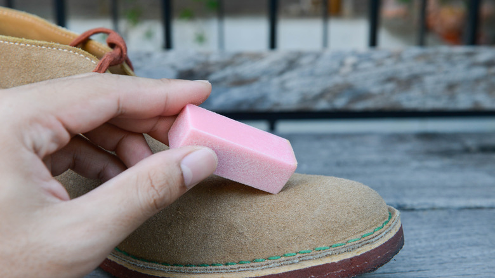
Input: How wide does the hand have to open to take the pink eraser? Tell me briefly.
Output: Approximately 2.1 centimeters.
